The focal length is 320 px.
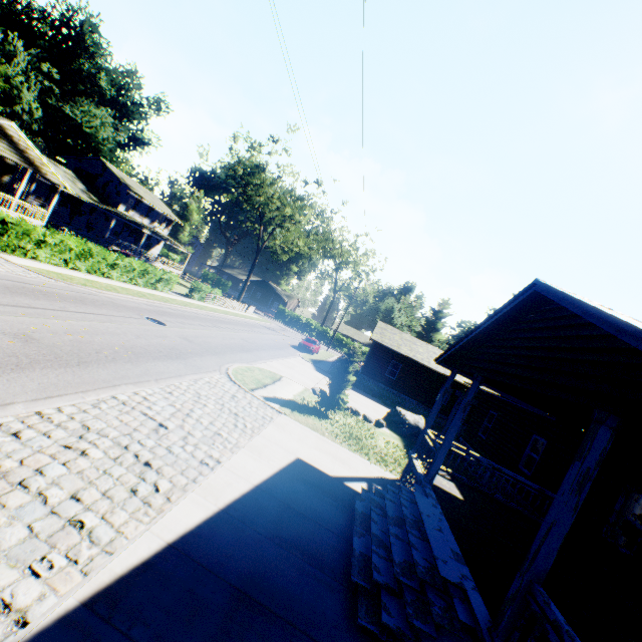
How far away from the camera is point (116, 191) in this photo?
134ft

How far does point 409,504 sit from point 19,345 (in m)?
10.5

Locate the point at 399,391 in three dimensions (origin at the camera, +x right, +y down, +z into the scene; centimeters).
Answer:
(733, 659, 2989)

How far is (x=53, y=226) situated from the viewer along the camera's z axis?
28500 mm

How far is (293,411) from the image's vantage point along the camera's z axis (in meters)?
13.4

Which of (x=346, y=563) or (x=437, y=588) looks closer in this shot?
(x=437, y=588)

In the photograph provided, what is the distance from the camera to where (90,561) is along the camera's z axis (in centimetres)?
397

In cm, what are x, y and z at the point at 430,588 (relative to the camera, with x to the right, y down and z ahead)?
(179, 436, 523)

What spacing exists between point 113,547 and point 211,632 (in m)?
1.67

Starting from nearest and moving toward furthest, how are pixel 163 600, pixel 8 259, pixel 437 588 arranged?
1. pixel 163 600
2. pixel 437 588
3. pixel 8 259

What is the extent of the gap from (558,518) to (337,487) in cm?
570

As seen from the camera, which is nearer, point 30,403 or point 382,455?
point 30,403

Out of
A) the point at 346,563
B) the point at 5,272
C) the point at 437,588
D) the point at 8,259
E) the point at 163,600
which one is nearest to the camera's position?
the point at 163,600

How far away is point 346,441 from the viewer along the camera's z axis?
12.8 metres

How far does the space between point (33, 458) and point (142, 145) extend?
66666 millimetres

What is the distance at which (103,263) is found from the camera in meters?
21.2

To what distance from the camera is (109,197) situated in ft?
134

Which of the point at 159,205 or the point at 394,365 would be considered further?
the point at 159,205

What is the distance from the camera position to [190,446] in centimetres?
731

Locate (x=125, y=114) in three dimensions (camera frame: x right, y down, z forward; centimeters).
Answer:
(-3261, -3446, 5366)

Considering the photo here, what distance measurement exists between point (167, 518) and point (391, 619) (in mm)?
3768

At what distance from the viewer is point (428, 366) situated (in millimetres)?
28438

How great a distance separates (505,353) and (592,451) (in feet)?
13.5
